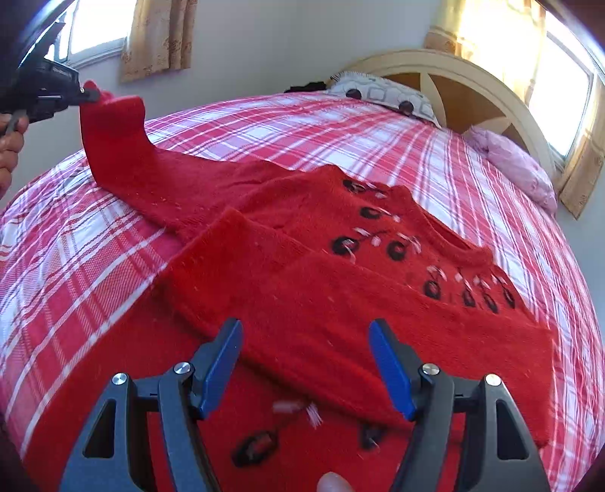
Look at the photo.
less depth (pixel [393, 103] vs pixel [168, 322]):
pixel [168, 322]
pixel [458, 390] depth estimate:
60 millimeters
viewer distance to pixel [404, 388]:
66 millimeters
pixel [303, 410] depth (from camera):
112 millimeters
